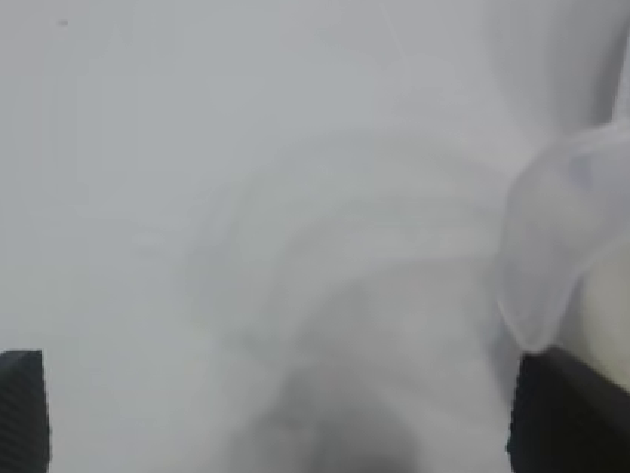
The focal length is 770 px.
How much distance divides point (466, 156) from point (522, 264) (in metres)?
0.041

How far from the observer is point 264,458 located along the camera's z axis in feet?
0.571

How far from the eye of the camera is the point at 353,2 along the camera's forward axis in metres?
0.273

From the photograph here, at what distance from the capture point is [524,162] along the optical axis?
218mm

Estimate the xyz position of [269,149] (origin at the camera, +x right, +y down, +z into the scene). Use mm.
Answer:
(-14, -27, 233)

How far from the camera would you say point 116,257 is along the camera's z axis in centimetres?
21.4

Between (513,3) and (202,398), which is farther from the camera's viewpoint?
(513,3)

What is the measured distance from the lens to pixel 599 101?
229 mm

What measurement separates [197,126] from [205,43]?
0.042 m

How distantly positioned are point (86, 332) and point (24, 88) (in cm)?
10.8

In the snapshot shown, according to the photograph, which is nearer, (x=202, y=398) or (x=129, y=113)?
(x=202, y=398)

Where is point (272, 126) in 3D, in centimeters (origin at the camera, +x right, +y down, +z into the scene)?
(-1.3, -3.4, 23.9)

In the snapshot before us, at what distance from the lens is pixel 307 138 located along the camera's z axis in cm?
23.4

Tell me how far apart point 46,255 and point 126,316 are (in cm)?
3.5

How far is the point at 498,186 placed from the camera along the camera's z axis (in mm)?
214

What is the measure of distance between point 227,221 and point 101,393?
0.059 meters

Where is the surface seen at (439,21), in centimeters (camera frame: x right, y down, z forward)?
(4.2, -7.3, 26.0)

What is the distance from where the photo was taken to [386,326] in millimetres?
191

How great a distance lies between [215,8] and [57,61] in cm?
6.0

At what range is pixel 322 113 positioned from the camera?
240 mm

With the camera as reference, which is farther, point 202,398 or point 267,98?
point 267,98
